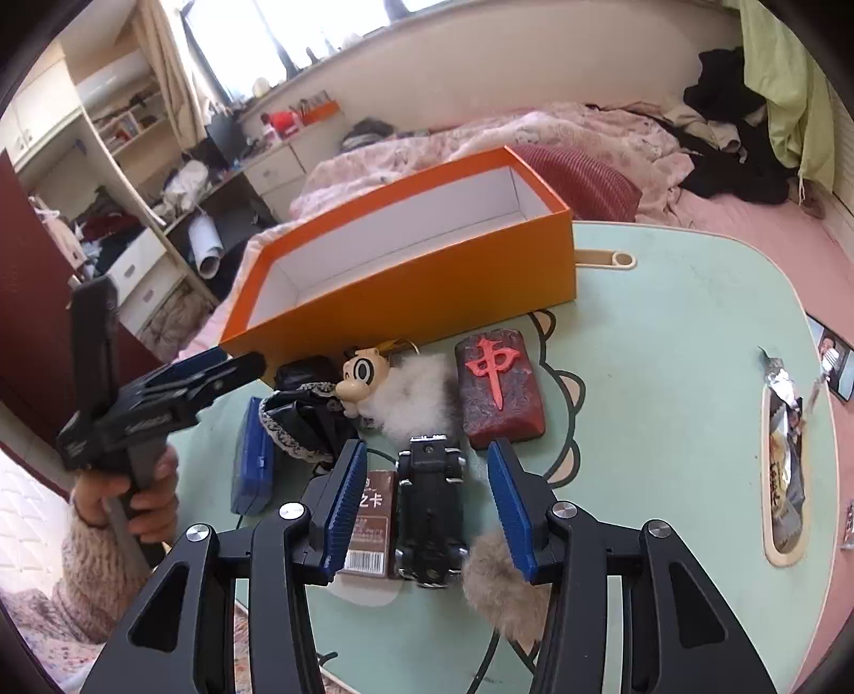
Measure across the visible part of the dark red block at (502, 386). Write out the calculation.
Real size ≈ 3.7 cm
Edge pixels: (461, 395), (535, 380)
Size in pixels = sqrt((535 - 461)^2 + (395 - 380)^2) = 76 px
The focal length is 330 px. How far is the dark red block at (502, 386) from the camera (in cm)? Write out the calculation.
Depth = focal length * real size / size in pixels = 330 * 3.7 / 76 = 16.1 cm
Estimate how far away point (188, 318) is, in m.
1.59
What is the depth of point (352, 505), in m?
0.09
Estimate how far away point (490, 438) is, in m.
0.15
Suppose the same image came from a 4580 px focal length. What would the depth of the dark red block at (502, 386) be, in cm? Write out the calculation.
Depth = focal length * real size / size in pixels = 4580 * 3.7 / 76 = 223.0 cm
